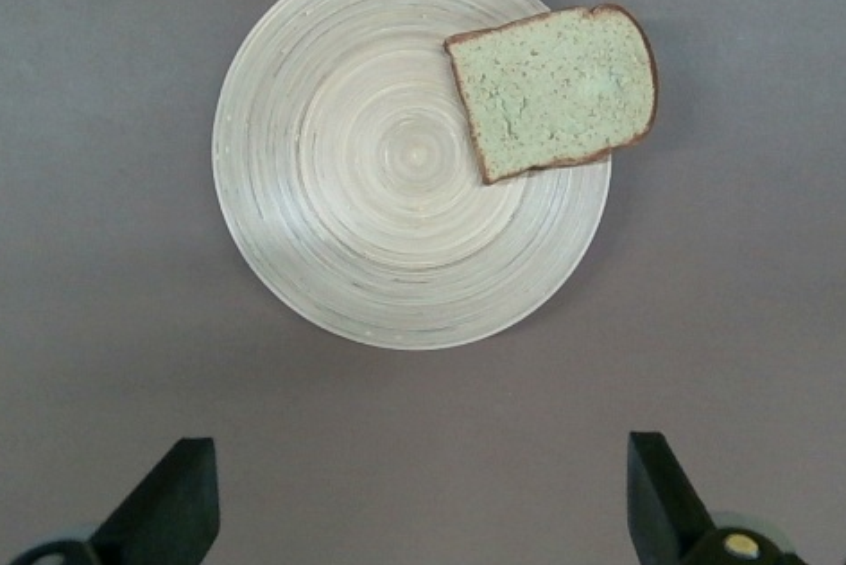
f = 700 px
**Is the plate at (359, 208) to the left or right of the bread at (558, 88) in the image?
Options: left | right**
left

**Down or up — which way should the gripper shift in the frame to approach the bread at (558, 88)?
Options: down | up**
up

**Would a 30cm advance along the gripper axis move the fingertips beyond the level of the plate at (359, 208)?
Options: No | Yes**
No

